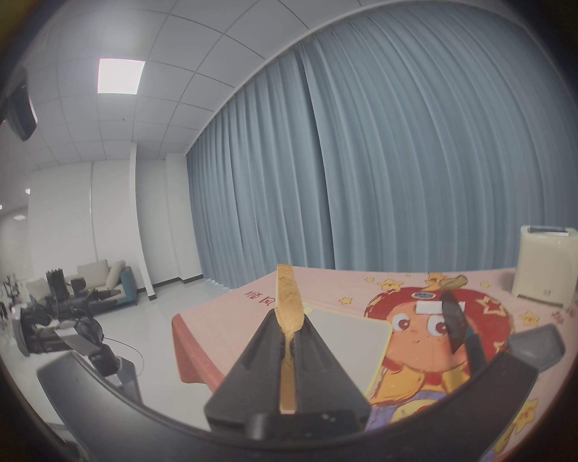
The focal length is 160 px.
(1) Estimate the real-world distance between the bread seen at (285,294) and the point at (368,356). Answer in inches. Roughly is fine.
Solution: Looks like 10 inches.
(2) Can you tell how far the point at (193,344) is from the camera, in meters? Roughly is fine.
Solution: Somewhere near 0.28 meters.
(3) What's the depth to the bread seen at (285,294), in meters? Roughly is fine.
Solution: That's 0.09 meters.
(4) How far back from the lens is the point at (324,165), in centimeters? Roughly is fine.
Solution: Depth: 109 centimeters.
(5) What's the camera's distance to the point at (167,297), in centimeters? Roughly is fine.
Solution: Looks like 223 centimeters.
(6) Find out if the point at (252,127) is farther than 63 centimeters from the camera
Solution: Yes.
